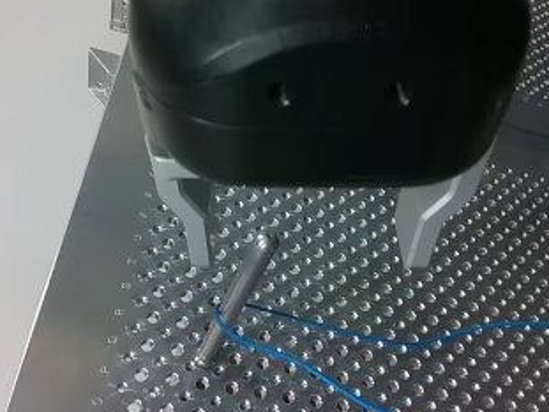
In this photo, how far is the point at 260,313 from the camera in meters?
0.392

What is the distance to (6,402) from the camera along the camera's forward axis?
315 mm

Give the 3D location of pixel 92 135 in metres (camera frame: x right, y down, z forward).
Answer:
(-0.155, -0.060, 0.459)

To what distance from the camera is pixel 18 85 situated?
0.464m

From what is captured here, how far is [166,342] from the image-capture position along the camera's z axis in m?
0.360

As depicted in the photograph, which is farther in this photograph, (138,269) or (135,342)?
(138,269)

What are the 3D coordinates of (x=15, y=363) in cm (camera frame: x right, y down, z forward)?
(-16.0, 9.7, 32.9)

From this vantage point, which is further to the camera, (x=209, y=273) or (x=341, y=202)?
(x=341, y=202)

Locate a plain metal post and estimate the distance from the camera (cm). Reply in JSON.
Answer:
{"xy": [239, 292], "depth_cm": 26.9}

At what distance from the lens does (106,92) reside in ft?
1.637

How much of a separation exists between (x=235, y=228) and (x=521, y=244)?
0.918 ft

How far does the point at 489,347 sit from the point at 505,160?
0.227m

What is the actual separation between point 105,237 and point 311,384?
0.182 metres

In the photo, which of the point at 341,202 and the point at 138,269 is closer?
the point at 138,269

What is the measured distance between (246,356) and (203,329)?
0.115ft

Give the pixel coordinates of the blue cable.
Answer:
(419,342)

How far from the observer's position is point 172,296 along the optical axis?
379 mm

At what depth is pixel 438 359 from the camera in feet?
1.366

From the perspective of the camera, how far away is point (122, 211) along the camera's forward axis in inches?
15.99
